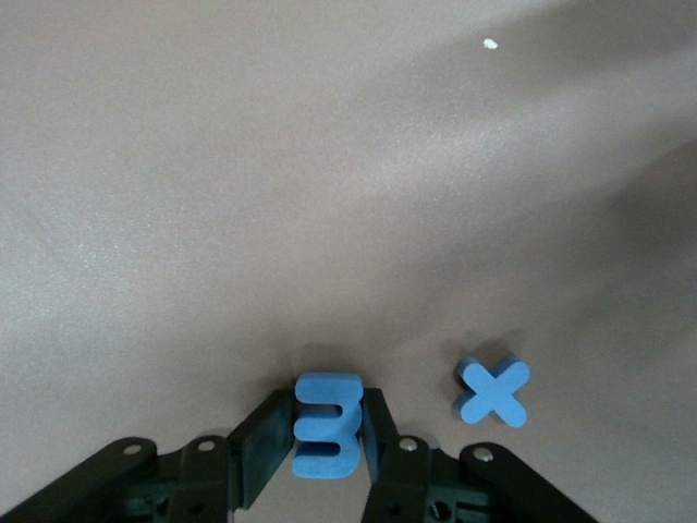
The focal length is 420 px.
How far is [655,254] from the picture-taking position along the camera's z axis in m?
0.158

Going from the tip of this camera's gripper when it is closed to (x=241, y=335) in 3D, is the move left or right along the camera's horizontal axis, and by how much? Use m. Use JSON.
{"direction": "left", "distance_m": 0.030}

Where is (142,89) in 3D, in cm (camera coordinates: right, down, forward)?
(-7.3, -6.1, 14.5)

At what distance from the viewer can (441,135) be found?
0.152 meters

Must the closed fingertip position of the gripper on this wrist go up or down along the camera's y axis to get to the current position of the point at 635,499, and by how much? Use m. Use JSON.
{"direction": "down", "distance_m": 0.028}

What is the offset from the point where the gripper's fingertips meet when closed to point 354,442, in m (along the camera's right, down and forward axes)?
(0.011, 0.000, -0.016)

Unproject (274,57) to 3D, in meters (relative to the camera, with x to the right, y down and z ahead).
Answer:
(-0.027, -0.073, 0.147)

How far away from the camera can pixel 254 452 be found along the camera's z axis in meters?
0.118

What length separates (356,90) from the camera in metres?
0.149

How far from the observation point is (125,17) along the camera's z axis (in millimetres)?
143

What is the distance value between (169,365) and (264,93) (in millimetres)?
103

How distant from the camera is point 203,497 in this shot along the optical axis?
88 millimetres

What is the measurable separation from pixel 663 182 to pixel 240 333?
0.546 ft

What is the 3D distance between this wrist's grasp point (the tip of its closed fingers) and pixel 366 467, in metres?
0.022

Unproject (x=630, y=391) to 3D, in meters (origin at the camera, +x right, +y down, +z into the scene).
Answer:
(0.107, 0.048, 0.160)

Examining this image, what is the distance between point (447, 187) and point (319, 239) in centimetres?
5.0

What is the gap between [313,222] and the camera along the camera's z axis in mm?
151

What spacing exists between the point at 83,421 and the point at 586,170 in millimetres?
205

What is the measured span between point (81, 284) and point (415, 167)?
0.126 metres

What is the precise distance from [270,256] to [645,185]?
14.1 cm

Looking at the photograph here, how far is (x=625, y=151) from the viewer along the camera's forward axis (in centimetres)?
15.5

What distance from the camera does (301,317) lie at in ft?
0.501
